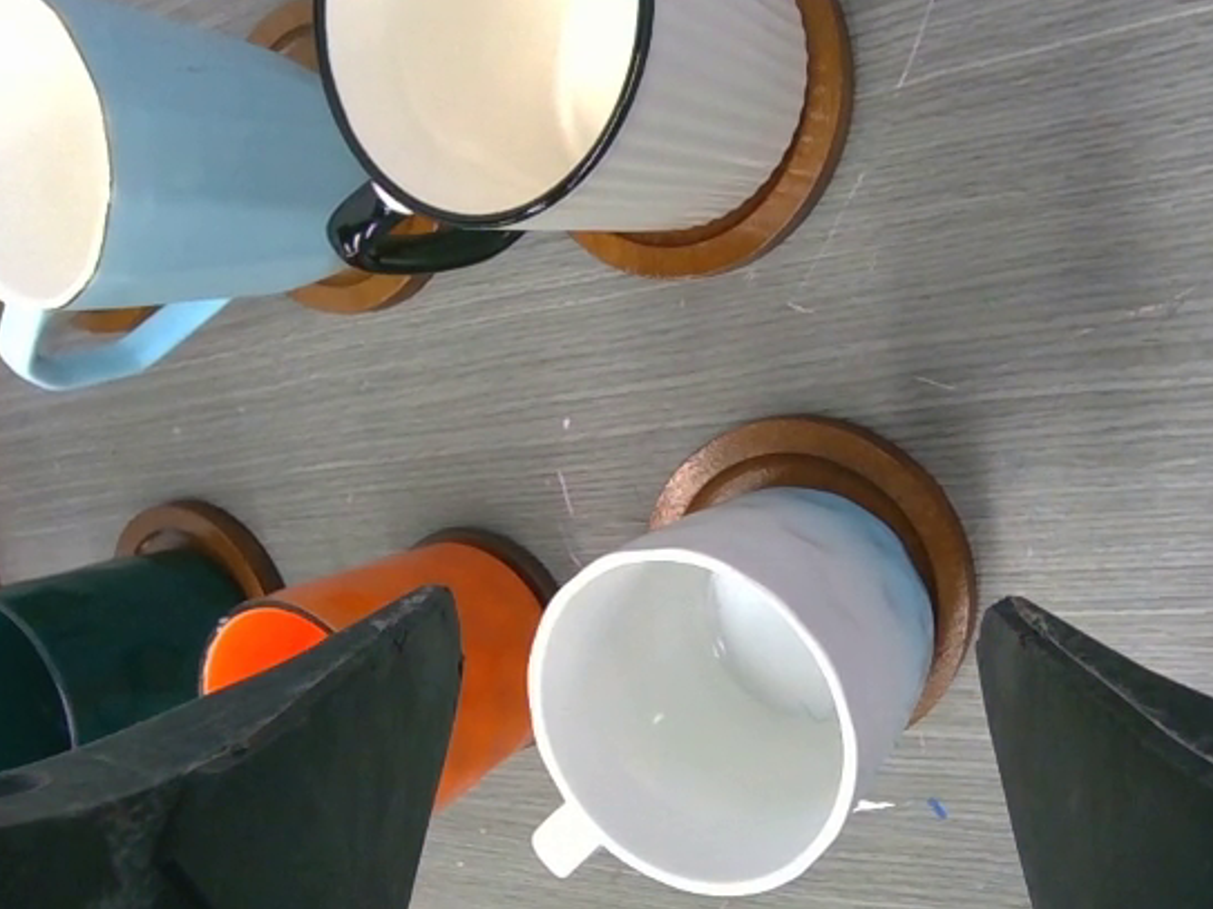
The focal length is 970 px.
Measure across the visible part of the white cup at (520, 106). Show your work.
Actual size ≈ 11.8 cm
Edge pixels: (333, 106), (800, 106)
Size in pixels = 800 - 333 = 467 px
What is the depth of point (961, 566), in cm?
28.3
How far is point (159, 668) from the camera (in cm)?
37.7
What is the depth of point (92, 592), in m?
0.38
